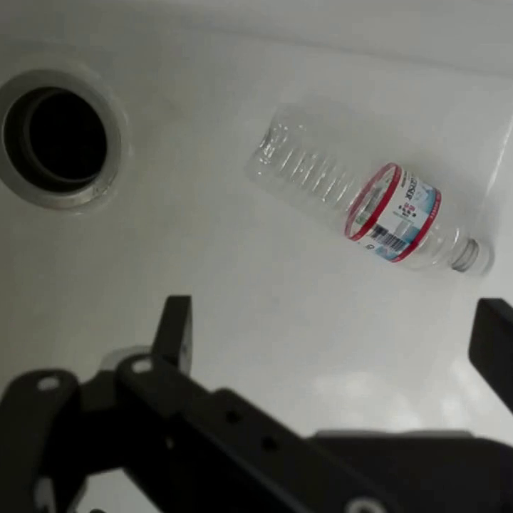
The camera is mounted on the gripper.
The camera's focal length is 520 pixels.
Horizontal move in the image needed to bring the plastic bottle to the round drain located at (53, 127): left.
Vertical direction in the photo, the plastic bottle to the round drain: up.
